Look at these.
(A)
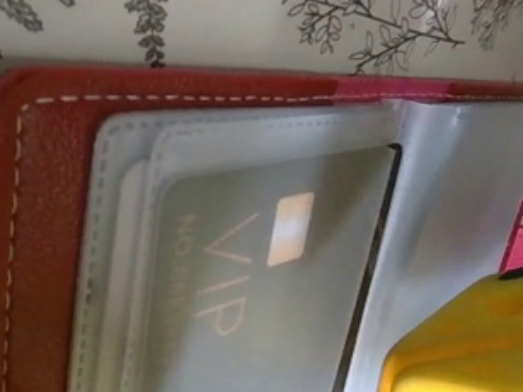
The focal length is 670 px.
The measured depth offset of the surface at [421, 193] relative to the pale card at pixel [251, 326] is 3 centimetres.
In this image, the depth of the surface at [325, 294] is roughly 12 centimetres.
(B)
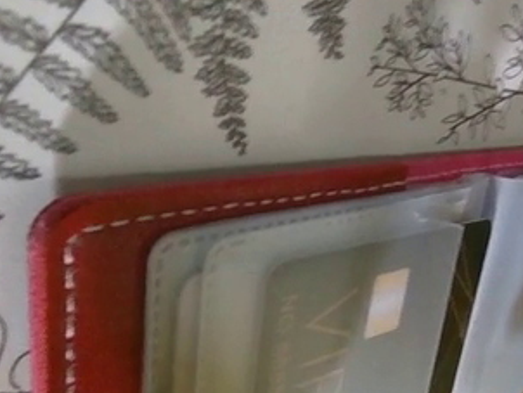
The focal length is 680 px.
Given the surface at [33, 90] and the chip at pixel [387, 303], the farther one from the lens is the chip at pixel [387, 303].
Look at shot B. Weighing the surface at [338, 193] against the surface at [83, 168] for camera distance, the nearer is the surface at [83, 168].
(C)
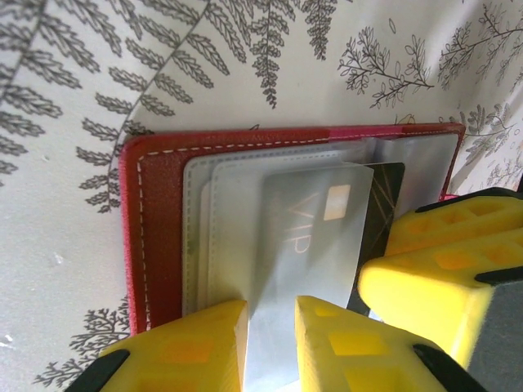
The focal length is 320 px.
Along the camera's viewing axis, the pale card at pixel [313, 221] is 10 centimetres out.
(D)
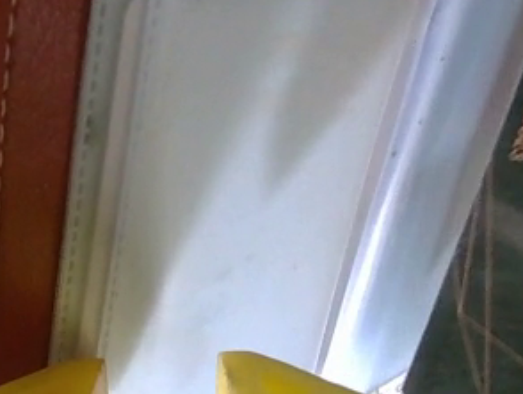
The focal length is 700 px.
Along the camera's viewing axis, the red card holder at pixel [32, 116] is 7 centimetres out.
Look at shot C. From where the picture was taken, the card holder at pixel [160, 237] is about 7 centimetres away.
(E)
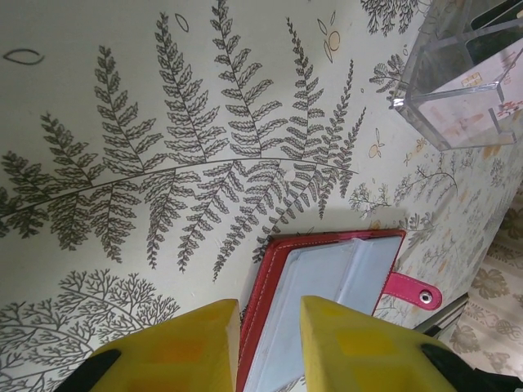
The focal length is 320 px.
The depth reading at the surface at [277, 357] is 18 centimetres.
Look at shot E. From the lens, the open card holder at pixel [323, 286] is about 18 centimetres away.
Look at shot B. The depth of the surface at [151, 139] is 8 centimetres.
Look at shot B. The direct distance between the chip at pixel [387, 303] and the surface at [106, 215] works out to 5 centimetres.
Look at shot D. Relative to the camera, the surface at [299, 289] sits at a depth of 13 centimetres.
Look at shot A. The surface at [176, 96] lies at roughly 8 centimetres from the camera.
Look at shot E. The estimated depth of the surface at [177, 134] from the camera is 10 centimetres.
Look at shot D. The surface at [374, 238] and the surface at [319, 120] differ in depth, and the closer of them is the surface at [319, 120].
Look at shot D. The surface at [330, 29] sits 10 centimetres from the camera.
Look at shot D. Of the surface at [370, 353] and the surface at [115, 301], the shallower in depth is the surface at [115, 301].
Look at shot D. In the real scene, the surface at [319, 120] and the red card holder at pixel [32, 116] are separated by 5 centimetres, point to point.
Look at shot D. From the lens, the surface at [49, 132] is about 7 centimetres away.
